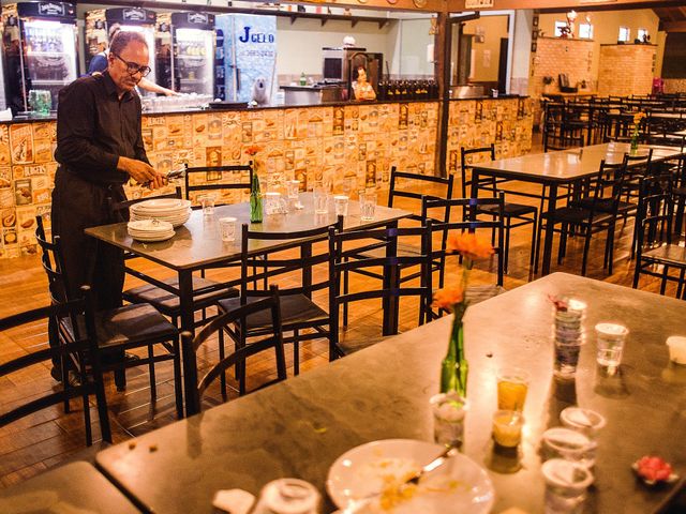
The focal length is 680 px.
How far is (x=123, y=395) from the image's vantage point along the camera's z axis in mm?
3398

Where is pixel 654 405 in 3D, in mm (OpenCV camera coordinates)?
(812, 387, 1773)

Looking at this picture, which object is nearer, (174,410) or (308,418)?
(308,418)

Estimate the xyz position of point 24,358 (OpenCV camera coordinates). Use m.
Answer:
(-0.96, 0.31, 2.05)

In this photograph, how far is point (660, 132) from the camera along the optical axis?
867cm

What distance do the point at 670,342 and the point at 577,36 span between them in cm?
1759

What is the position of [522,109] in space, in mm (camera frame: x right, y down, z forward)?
(2841, -2333, 10766)

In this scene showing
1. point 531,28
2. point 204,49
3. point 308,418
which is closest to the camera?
point 308,418

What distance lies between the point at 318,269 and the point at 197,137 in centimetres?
204

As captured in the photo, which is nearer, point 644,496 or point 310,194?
point 644,496

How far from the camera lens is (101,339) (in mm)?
2846

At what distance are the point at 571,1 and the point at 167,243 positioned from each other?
7572mm

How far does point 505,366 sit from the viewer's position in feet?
6.49

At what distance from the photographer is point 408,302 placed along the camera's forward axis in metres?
4.82

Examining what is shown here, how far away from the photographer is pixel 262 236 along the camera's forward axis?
304 centimetres

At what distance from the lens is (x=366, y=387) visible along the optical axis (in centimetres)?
186

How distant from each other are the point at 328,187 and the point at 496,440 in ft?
21.3

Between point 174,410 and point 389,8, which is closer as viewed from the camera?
point 174,410

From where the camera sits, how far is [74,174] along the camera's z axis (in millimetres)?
3455

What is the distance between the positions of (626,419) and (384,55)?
12276mm

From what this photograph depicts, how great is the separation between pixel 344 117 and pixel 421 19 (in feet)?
18.6

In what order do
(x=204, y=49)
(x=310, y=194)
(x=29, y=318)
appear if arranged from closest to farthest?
(x=29, y=318), (x=310, y=194), (x=204, y=49)

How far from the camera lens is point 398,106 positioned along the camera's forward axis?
8664mm
